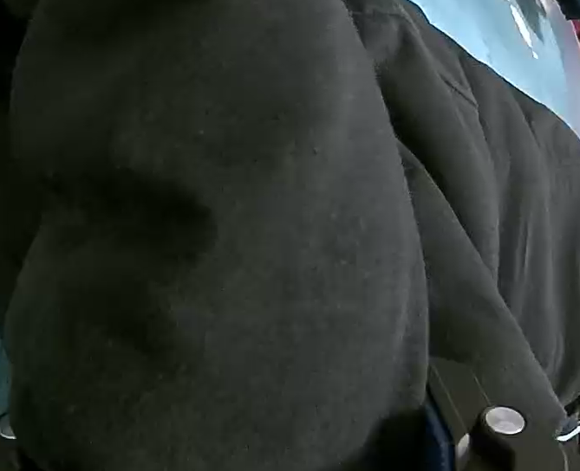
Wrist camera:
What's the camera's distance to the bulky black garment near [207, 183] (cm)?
8.0
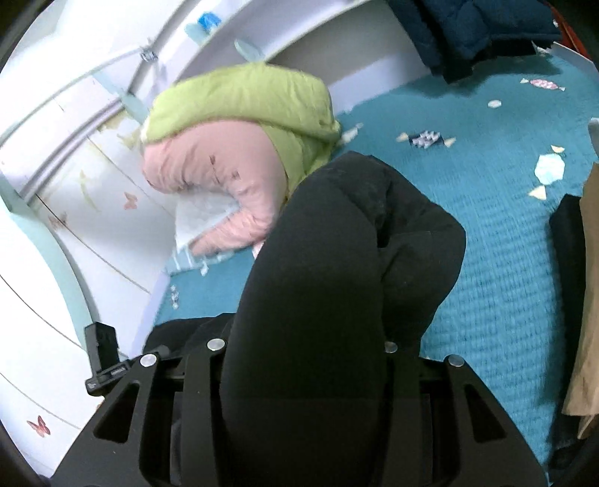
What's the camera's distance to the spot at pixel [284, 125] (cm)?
59.1
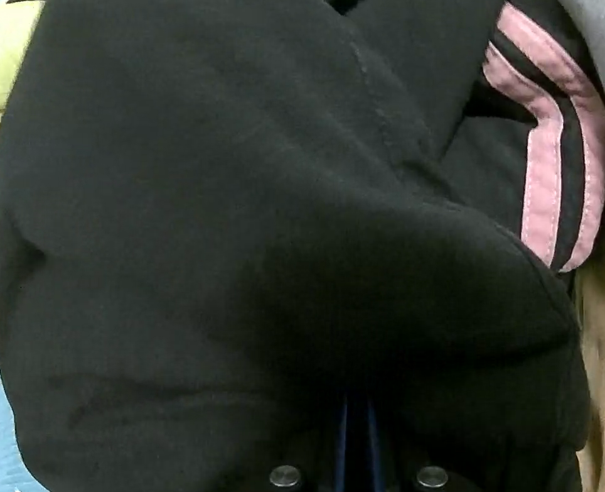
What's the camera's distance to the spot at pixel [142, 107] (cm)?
11.4
